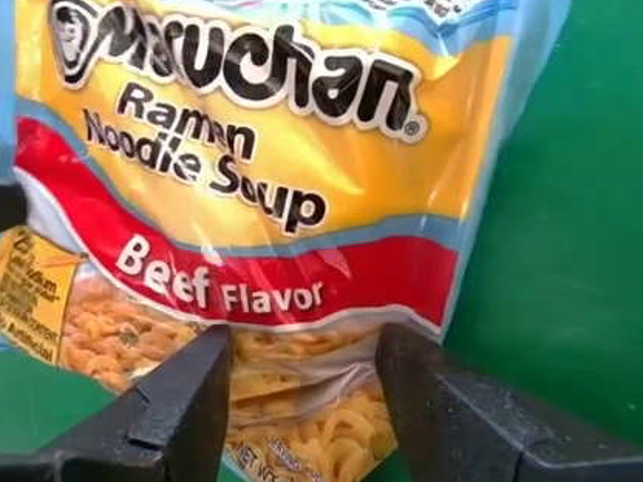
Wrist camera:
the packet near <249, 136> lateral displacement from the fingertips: 1.5cm to the left
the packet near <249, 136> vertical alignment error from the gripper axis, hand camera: 4.5cm up
